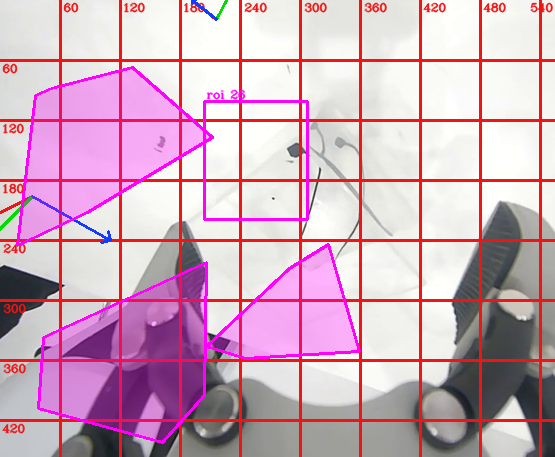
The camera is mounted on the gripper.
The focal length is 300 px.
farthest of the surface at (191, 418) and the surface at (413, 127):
surface at (413, 127)
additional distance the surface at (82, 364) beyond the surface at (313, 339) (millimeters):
103
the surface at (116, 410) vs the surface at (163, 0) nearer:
surface at (116, 410)
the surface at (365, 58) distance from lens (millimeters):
114
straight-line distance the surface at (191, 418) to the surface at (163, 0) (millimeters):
151
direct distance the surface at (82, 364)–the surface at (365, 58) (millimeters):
415
